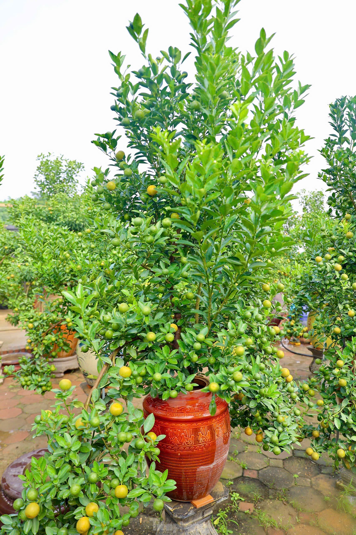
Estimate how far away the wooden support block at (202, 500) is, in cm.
157.4
